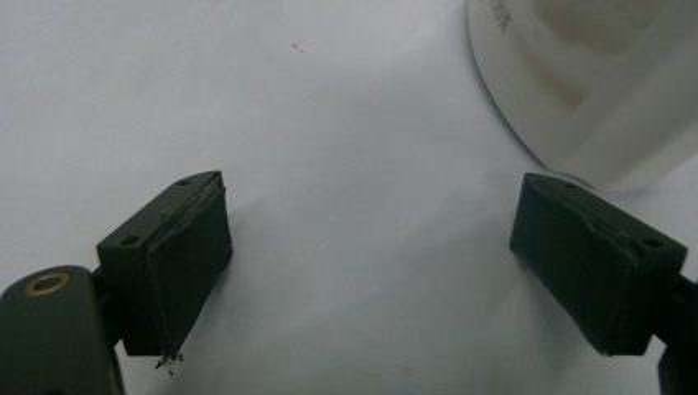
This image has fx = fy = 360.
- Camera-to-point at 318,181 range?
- 11.2 centimeters
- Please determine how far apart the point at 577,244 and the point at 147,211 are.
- 8.8 centimeters
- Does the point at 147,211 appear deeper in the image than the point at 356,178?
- Nope
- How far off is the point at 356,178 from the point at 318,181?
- 1.2 centimeters
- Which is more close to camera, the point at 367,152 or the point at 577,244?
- The point at 577,244
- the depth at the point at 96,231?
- 10.5 centimeters
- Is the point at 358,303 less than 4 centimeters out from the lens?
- Nope
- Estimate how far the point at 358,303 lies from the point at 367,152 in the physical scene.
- 4.8 centimeters
